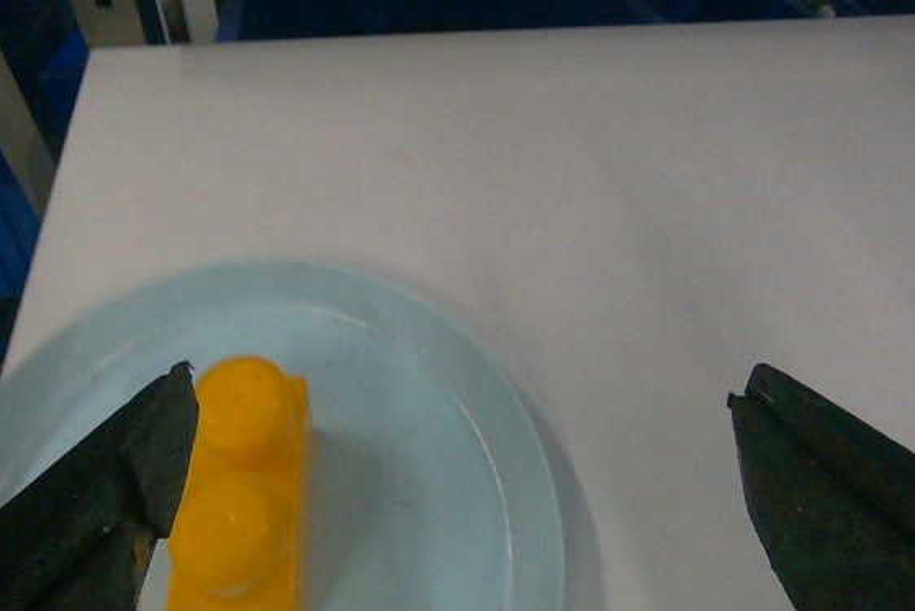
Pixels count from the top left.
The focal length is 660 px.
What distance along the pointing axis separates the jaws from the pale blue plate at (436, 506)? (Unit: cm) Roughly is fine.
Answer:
6 cm
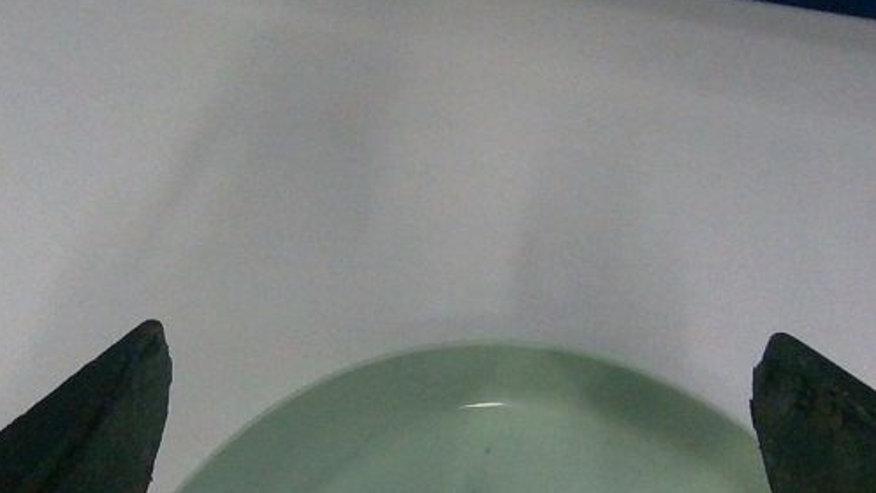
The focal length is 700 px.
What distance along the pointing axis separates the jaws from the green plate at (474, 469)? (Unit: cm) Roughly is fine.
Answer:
4 cm
